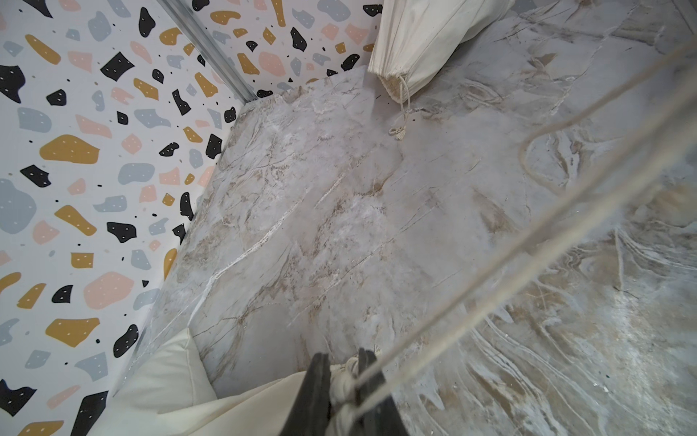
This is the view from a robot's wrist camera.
The cream cloth drawstring soil bag at 424,28 is the target. How far do I shift sideways and vertically to align? (in centimeters) Tell me briefly. -> Shift 10.6 cm right and 16.1 cm up.
how much up/down does the arm need to go, in the gripper's frame, to face the pale drawstring at 398,132 straight on
(in centimeters) Tell me briefly. -> Offset is 4.2 cm up.
The pale drawstring at 398,132 - right of the hand or not? -> yes
The pale drawstring at 398,132: how far in front of the fingers, along the direction the hand points? (in centimeters) Tell me briefly. -> About 31.2 cm, forward only.
